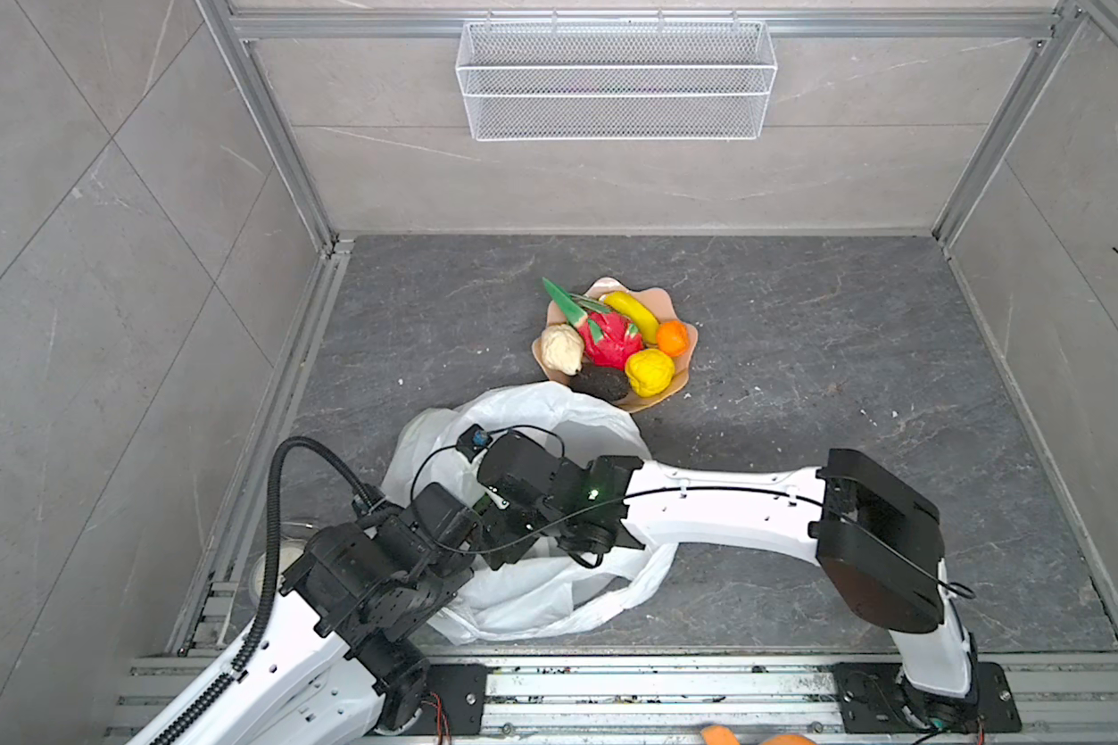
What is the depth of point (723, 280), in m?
1.167
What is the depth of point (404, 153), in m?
1.123
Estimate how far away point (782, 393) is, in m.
1.014
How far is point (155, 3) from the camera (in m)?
0.814
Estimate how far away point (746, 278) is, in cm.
116.6
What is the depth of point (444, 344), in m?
1.077
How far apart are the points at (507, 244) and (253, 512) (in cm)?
59.1
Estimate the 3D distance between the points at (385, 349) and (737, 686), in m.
0.707
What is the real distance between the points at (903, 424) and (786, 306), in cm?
26.4
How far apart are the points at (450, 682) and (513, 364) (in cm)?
44.7
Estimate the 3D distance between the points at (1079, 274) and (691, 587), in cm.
71.6
